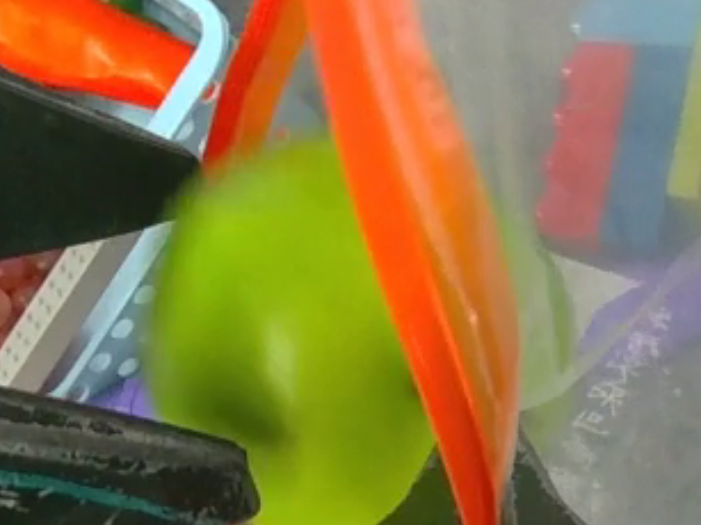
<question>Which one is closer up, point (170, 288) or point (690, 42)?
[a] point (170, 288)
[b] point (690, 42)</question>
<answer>[a]</answer>
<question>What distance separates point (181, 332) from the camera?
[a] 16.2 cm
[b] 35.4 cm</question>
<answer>[a]</answer>
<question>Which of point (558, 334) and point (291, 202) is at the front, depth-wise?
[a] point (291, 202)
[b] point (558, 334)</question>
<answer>[a]</answer>
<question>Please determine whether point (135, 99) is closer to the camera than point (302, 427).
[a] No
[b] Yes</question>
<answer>[a]</answer>
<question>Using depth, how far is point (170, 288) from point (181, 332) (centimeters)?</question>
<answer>0.9 cm</answer>
